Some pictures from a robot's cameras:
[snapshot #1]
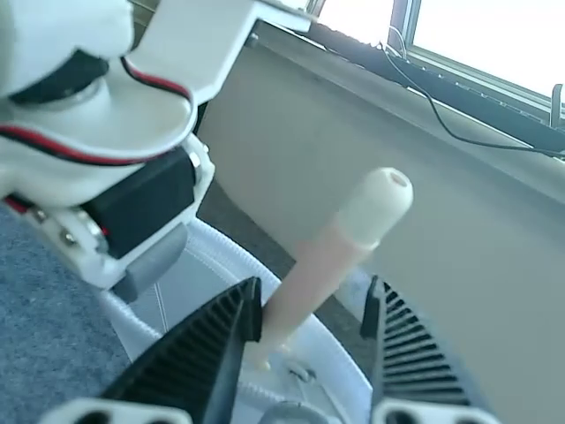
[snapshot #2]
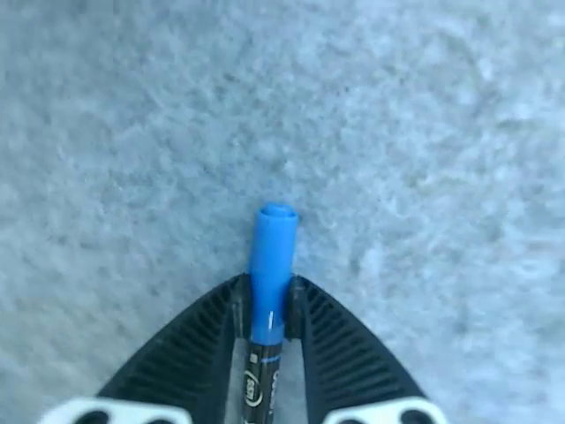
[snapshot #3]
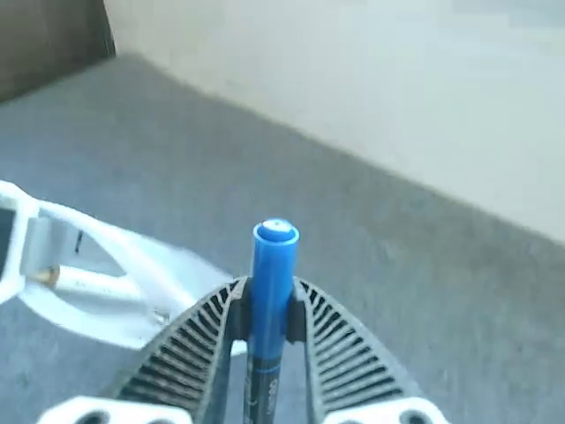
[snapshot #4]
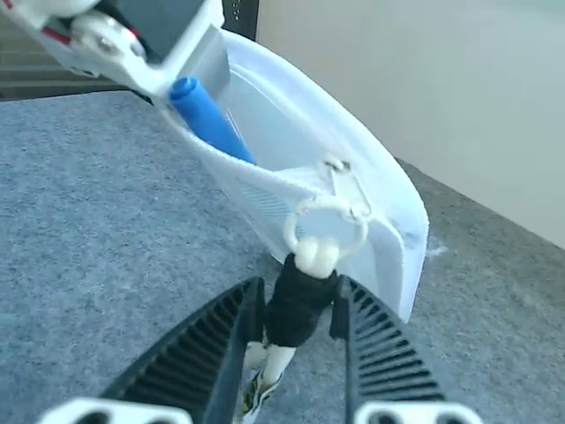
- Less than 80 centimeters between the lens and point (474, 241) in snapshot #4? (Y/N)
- Y
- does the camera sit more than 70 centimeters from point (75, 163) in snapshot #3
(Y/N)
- N
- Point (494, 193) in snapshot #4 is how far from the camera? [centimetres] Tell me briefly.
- It's 48.0 centimeters away.
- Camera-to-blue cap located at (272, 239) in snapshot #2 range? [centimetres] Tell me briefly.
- It's about 11.4 centimeters away.
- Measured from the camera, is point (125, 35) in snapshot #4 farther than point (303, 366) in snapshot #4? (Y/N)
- N
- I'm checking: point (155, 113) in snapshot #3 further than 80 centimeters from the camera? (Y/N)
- N
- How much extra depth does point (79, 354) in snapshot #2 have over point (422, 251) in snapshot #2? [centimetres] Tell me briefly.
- Point (79, 354) in snapshot #2 is 2.2 centimeters farther back.
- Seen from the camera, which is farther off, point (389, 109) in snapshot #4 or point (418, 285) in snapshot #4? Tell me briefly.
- I think point (389, 109) in snapshot #4.
